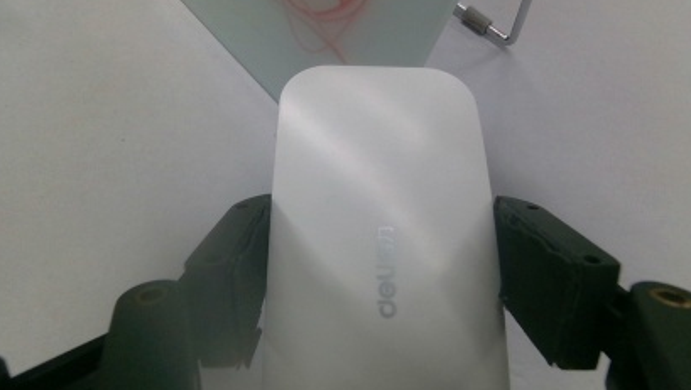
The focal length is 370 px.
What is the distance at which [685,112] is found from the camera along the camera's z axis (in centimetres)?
21.1

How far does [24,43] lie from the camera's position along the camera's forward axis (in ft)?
0.701

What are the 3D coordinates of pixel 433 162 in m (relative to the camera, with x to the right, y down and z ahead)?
(0.021, -0.008, 0.088)

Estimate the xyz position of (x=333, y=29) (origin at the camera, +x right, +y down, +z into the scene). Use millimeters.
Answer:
(-5, -70, 154)

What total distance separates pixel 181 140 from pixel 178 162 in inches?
0.52

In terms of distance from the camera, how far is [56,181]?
6.80 inches

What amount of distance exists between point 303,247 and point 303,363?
0.079 ft

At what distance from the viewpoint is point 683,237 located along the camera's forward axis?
174 millimetres

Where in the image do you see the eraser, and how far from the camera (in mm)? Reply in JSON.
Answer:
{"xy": [375, 223], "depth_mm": 82}

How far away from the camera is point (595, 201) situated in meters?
0.181

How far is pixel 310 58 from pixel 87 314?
14.3cm

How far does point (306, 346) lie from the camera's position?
7.6 centimetres

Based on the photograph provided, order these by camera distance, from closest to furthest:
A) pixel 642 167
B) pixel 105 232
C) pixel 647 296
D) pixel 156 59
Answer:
pixel 647 296
pixel 105 232
pixel 642 167
pixel 156 59

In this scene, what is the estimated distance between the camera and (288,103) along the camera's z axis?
3.85 inches

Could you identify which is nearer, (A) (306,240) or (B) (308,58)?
(A) (306,240)

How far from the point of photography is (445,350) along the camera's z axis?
76mm

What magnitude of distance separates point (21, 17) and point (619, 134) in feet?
1.169

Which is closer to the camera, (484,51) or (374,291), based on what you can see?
(374,291)
